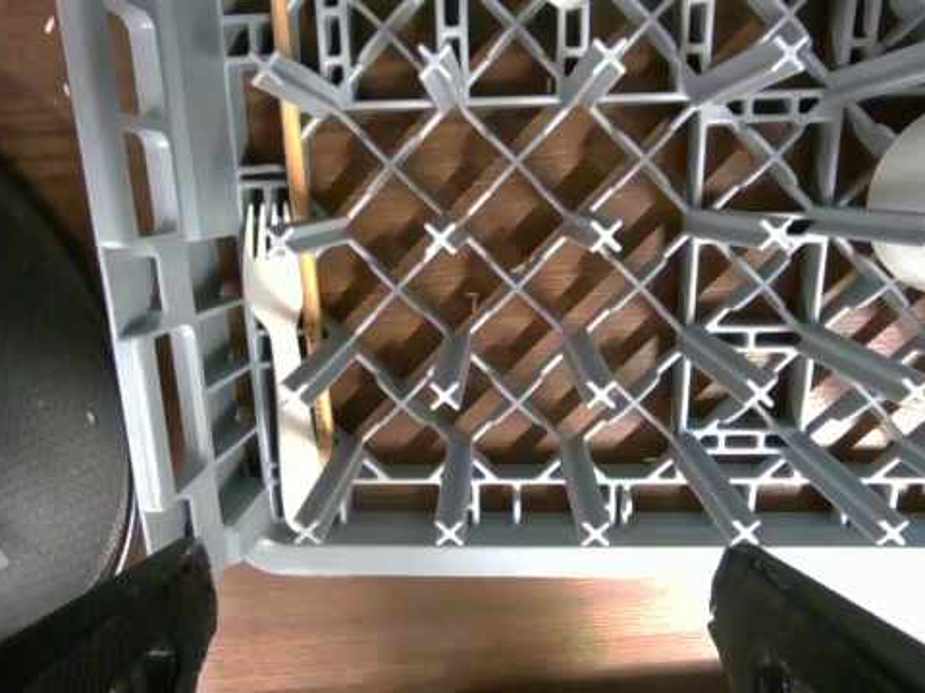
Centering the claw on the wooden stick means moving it 7.4 centimetres left and 4.6 centimetres up.
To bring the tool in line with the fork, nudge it left.
